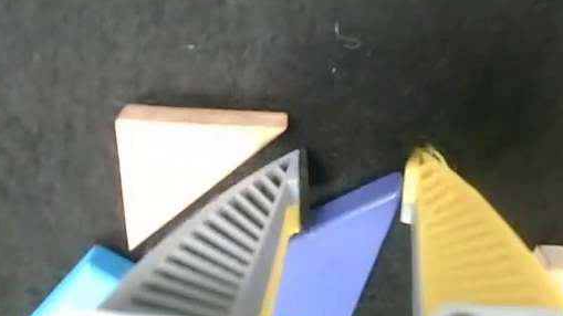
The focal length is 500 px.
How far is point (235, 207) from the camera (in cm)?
10.2
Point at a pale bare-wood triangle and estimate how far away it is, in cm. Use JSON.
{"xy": [171, 156], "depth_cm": 10.2}
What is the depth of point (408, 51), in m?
0.099
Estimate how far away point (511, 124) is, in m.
0.107
